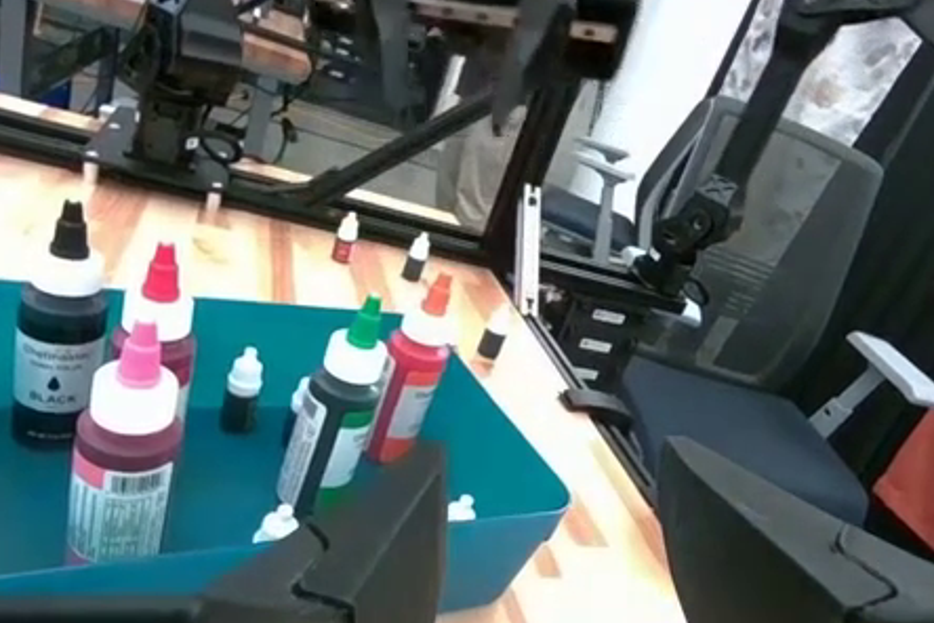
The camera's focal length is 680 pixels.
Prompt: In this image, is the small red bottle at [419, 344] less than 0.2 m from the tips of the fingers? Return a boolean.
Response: false

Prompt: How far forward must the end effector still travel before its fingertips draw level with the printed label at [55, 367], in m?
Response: 0.191 m

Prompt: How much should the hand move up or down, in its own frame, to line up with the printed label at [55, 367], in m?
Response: 0.056 m down

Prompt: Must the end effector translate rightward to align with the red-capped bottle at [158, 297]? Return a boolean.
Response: false

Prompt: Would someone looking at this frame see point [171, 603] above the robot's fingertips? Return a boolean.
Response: false

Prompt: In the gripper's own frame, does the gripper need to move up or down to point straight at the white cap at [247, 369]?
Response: down

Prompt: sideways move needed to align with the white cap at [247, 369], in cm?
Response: 15.1 cm left

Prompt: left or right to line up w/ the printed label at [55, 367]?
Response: left

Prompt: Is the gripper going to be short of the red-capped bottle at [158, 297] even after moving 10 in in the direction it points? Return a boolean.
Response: false

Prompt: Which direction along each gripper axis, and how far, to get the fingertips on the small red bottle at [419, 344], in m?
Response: 0.055 m left / 0.071 m down / 0.267 m forward

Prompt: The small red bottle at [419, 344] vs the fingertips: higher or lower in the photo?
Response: higher

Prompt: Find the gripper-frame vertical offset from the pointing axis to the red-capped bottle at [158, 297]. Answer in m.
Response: 0.020 m down

